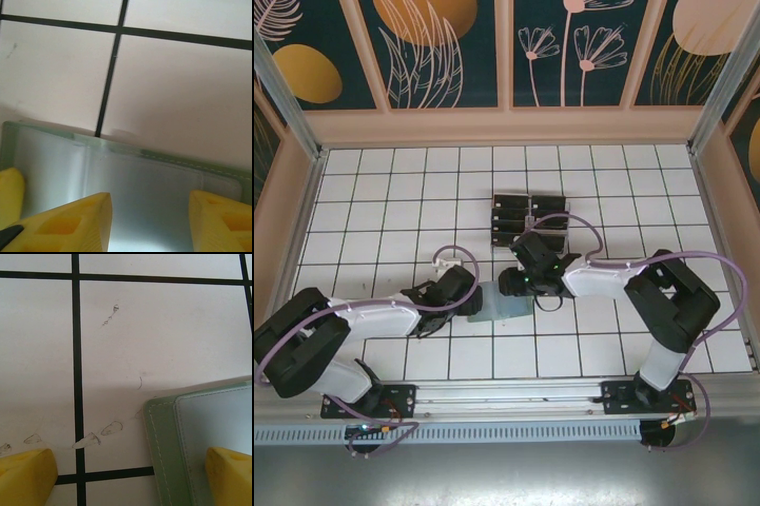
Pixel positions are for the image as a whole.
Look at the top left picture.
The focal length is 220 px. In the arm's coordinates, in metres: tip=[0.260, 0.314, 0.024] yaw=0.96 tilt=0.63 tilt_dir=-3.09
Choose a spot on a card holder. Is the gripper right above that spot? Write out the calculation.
Card holder: pixel (134, 170)
Where the gripper would land: (159, 194)
Error right in the image ≈ -0.013 m
Error up in the image ≈ 0.010 m
Image right, in the arm's axes = (cos(yaw), sin(yaw)) = (cos(0.96), sin(0.96)) = (0.574, 0.819)
Image up, in the arm's axes = (-sin(yaw), cos(yaw)) = (-0.819, 0.574)
Move = error right × image right + error up × image up = -0.013 × (0.574, 0.819) + 0.010 × (-0.819, 0.574) = (-0.016, -0.005) m
New position = tip + move = (0.260, 0.314) + (-0.016, -0.005) = (0.244, 0.309) m
Length of the move = √((-0.016)² + (-0.005)²) = 0.017 m
Lined up (within 0.02 m)? 0.017 < 0.02, so yes
